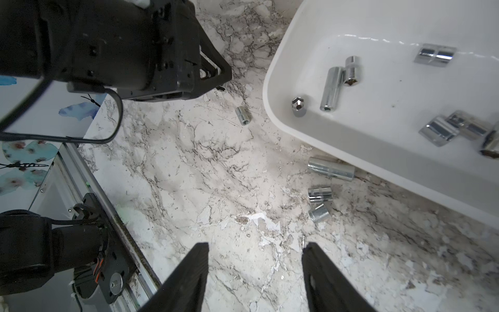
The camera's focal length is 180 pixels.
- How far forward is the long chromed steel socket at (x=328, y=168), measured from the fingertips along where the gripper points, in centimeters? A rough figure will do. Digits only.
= 10
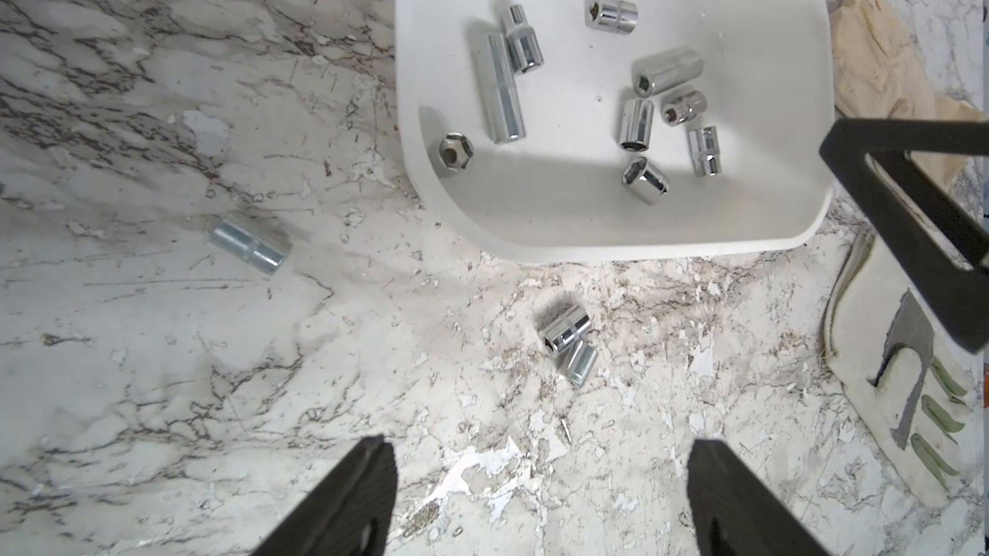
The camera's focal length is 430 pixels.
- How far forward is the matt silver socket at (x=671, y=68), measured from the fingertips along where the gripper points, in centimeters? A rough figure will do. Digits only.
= 21
